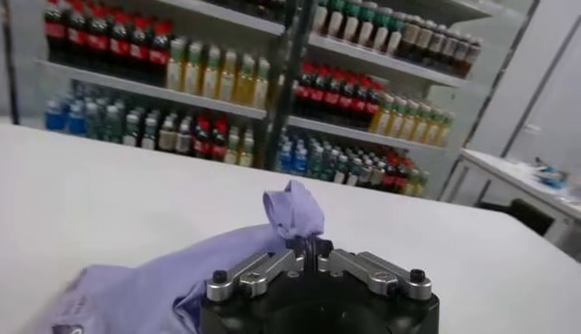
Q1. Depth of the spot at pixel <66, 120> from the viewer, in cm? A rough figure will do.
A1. 122 cm

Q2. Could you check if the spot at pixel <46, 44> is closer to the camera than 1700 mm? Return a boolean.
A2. true

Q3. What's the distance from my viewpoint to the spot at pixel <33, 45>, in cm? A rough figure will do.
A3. 111 cm

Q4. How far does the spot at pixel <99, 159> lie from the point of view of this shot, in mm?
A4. 465 mm

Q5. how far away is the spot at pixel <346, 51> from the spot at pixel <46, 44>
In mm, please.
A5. 1194 mm

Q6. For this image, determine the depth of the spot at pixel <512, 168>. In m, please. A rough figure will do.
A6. 1.33 m

